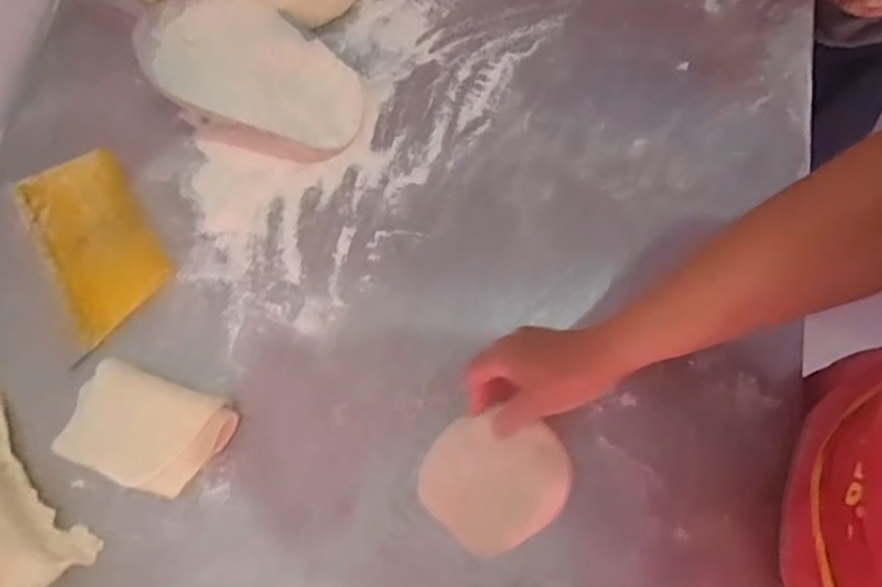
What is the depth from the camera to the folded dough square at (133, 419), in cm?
51.2
